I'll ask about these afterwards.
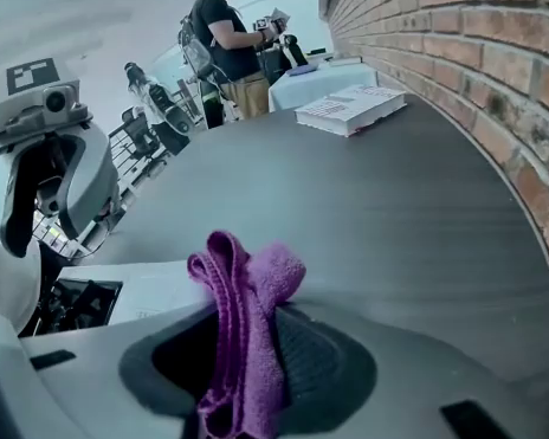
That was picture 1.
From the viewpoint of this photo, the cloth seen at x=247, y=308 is 91 millimeters away.
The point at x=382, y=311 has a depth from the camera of 140 millimeters.
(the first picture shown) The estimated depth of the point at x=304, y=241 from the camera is 209 millimeters.
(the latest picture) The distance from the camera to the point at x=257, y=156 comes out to 377 millimeters.
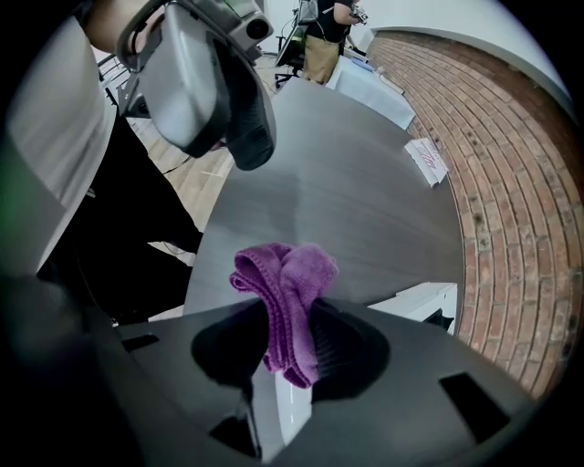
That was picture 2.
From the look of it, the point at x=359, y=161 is 270 millimeters from the camera.
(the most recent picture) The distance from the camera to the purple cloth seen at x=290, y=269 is 101 millimeters.
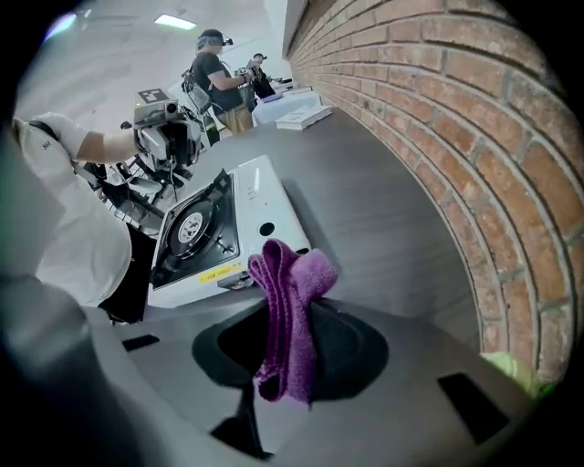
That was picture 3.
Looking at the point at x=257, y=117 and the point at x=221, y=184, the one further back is the point at x=257, y=117.
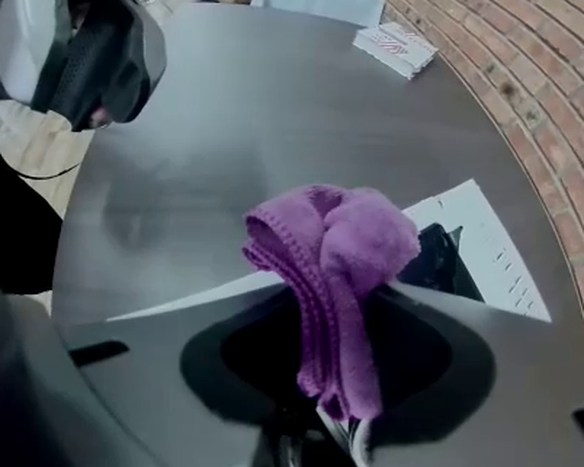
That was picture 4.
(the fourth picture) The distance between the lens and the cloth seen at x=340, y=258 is 103 millimeters.
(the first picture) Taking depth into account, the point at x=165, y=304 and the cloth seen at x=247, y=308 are 63 millimeters apart.
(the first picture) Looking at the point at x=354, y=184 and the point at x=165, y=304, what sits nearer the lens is the point at x=165, y=304.
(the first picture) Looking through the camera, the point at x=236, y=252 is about 101 millimeters away.
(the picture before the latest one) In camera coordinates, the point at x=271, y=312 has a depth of 85 millimeters.
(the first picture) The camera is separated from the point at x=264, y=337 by 84 millimeters.
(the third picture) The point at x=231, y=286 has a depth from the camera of 185 millimeters.
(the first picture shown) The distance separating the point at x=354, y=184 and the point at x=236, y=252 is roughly 213 millimeters.
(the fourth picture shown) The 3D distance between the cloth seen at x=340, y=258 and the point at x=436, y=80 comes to 593 millimeters.
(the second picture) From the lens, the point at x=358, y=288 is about 197 millimeters away.
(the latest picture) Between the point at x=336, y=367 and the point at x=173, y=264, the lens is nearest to the point at x=336, y=367.
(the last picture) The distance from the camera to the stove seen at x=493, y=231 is 158 millimeters.
